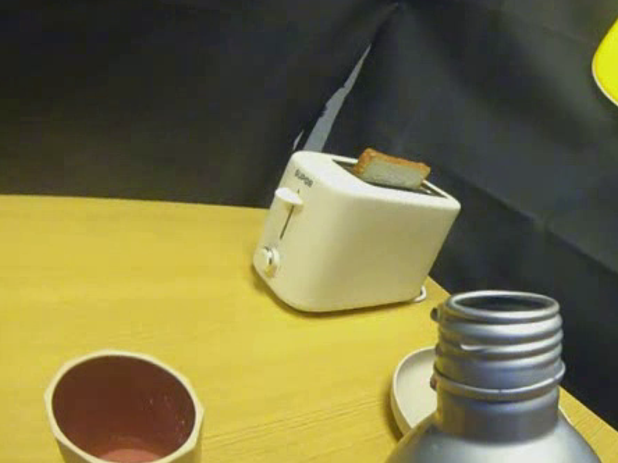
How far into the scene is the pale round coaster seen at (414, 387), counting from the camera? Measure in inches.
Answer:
The depth is 15.4 in.
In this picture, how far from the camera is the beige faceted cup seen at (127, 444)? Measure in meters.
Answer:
Maybe 0.248 m.
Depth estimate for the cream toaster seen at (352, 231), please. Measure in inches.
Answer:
Roughly 18.3 in.
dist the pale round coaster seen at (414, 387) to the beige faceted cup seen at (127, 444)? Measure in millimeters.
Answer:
approx 266 mm
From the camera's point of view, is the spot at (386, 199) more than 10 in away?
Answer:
yes
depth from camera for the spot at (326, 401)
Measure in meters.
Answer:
About 0.371 m.
